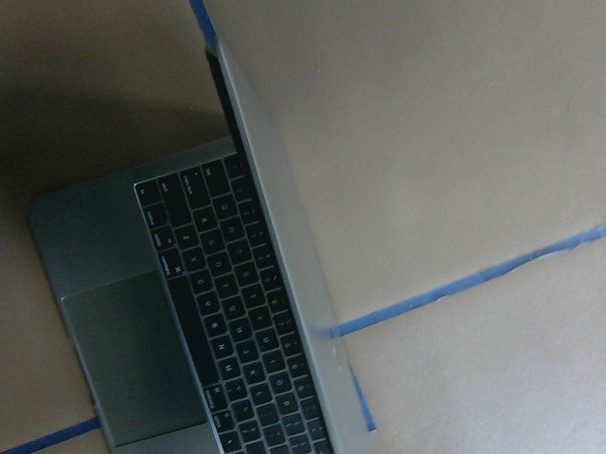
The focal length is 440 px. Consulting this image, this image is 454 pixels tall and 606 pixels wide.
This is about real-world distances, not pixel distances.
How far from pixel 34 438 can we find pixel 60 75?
308 mm

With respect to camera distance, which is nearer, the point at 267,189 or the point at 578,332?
the point at 267,189

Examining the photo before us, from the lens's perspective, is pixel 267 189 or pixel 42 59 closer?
pixel 267 189

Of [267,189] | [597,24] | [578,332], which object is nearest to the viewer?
[267,189]

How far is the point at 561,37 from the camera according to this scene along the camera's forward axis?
337mm

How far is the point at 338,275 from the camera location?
36.2 cm

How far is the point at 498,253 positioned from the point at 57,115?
1.228 ft

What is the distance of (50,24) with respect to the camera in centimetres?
34.9

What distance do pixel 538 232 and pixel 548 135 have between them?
0.076m

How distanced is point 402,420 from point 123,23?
1.302ft

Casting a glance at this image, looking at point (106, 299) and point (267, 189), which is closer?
point (267, 189)

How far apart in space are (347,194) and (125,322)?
0.210m

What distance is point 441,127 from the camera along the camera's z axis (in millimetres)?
347

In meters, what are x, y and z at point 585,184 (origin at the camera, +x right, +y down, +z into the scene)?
(0.224, -0.035, 0.348)

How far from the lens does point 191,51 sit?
348 mm

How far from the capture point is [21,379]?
375 mm

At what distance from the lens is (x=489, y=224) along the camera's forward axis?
0.354 metres

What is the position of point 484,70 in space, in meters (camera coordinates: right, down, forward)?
(0.141, -0.124, 0.342)

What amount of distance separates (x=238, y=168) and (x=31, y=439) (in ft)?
0.969

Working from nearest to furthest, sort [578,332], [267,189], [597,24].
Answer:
[267,189]
[597,24]
[578,332]

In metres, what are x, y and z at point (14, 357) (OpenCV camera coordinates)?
(-0.246, 0.109, 0.374)

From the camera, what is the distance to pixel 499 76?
34.2cm

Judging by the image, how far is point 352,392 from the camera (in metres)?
0.313
